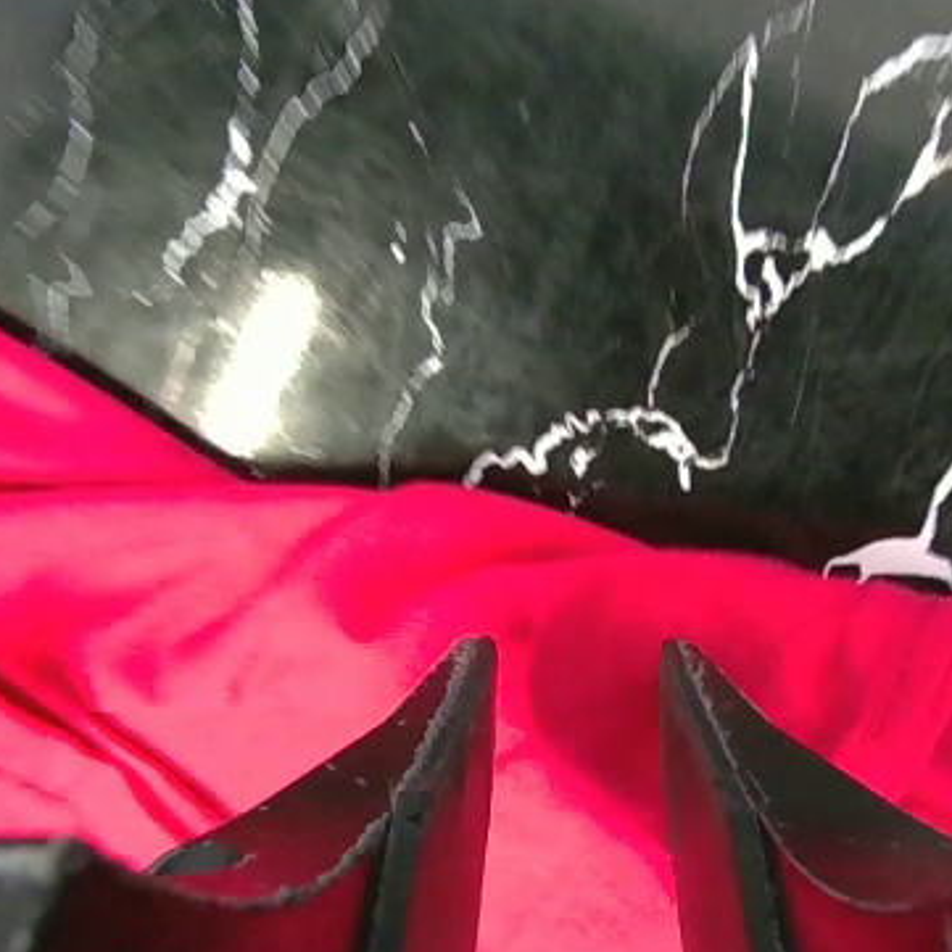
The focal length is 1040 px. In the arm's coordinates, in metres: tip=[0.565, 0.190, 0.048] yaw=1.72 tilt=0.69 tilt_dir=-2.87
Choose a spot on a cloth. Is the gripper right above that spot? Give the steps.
Cloth: pixel (22, 621)
Going straight down, the gripper lands at: (584, 632)
Gap right in the image ≈ -0.100 m
Gap up in the image ≈ -0.002 m
Image right, in the arm's axes = (cos(yaw), sin(yaw)) = (cos(1.72), sin(1.72)) = (-0.149, 0.989)
Image up, in the arm's axes = (-sin(yaw), cos(yaw)) = (-0.989, -0.149)
Move = gap right * image right + gap up * image up = -0.100 * (-0.149, 0.989) + (-0.002) * (-0.989, -0.149) = (0.017, -0.099) m
Goal = tip + move = (0.565, 0.190) + (0.017, -0.099) = (0.582, 0.091) m
Length of the move = sqrt(0.017^2 + (-0.099)^2) = 0.100 m
Lined up (within 0.02 m)? 0.100 >= 0.02, so no
